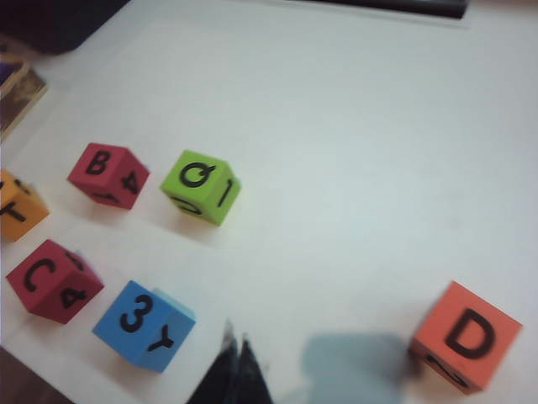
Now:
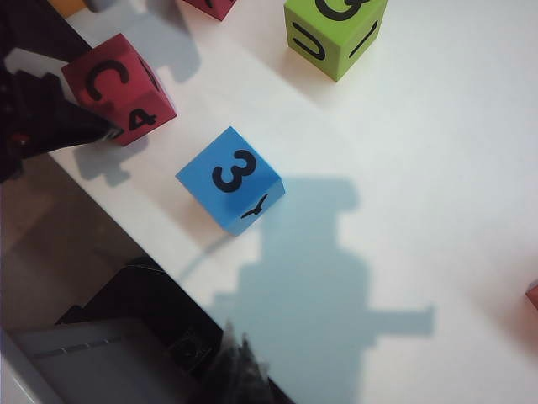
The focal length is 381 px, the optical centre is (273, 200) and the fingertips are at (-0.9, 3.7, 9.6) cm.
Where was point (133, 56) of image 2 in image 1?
[58, 251]
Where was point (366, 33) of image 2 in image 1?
[224, 188]
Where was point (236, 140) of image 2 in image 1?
[136, 289]
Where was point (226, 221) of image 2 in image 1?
[134, 357]
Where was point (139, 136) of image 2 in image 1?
[76, 312]
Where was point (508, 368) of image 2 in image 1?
out of view
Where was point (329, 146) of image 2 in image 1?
[223, 273]
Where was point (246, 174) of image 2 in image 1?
[146, 313]
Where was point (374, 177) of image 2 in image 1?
[260, 285]
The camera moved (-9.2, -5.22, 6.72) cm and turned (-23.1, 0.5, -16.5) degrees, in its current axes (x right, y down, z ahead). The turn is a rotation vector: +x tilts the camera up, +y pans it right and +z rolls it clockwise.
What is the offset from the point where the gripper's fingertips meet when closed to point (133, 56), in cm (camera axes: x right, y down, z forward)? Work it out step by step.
Same point in image 1: (58, 251)
Lens distortion: small
Without the rotation = (58, 251) rotated by (23.1, -0.5, 16.5) degrees = (57, 27)
Disparity in x = 57 − 133 = -76 px
Pixels from centre = 57 − 273 = -216 px
Depth = (focal length × move right − pixels from centre × move ahead) / disparity = (381 × (-9.2) − (-216) × 6.72) / (-76) = (-3505.2 − (-1451.52)) / (-76) = -2053.68 / (-76) = 27.0 cm
Right of the camera ≈ -9.9 cm
Down from the camera ≈ -10.1 cm
From the fingertips = (right, down, depth) − fingertips = (-9.9, -10.1, 27.0) − (-0.9, 3.7, 9.6) = (-9.0, -13.8, 17.4) cm
Is that point where the fingertips would close? no
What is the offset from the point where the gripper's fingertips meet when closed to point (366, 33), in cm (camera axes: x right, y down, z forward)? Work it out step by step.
Same point in image 1: (224, 188)
Lens distortion: small
Without the rotation = (224, 188) rotated by (23.1, -0.5, 16.5) degrees = (245, 9)
Disparity in x = 245 − 366 = -121 px
Pixels from centre = 245 − 273 = -28 px
Depth = (focal length × move right − pixels from centre × move ahead) / disparity = (381 × (-9.2) − (-28) × 6.72) / (-121) = (-3505.2 − (-188.16)) / (-121) = -3317.04 / (-121) = 27.4 cm
Right of the camera = (x − centre x) × depth / focal length = (366 − 273) × 27.4 / 381 = 6.7 cm
Down from the camera = (y − centre y) × depth / focal length = (33 − 200) × 27.4 / 381 = -12.0 cm
From the fingertips = (right, down, depth) − fingertips = (6.7, -12.0, 27.4) − (-0.9, 3.7, 9.6) = (7.6, -15.7, 17.8) cm
Is that point where the fingertips would close? no
